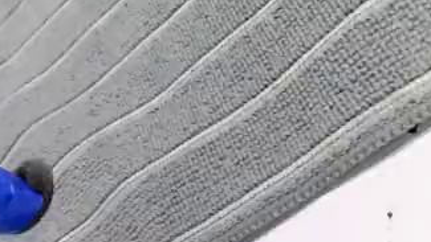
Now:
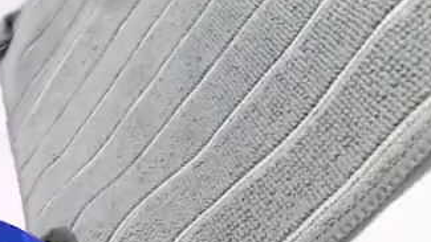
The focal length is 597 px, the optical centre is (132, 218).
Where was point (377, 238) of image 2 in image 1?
[309, 224]
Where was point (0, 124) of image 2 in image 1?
out of view
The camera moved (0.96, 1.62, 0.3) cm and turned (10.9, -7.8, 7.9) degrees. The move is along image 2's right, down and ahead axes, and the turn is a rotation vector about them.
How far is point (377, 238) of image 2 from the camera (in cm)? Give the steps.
Same point in image 1: (309, 224)
Lens distortion: small
Corrected for the turn = (309, 224) rotated by (-10.9, 7.8, -7.9) degrees = (413, 310)
Parallax in y = 310 − 238 = 72 px
Pixels from centre = 310 − 218 = 92 px
Depth = (focal length × move down − pixels from centre × move ahead) ÷ parallax = (597 × 1.62 − 92 × 0.3) ÷ 72 = (967.14 − 27.6) ÷ 72 = 939.54 ÷ 72 = 13.0 cm
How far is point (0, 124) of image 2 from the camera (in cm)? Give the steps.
Same point in image 1: out of view, so can't triangulate
Depth ≈ 35.3 cm
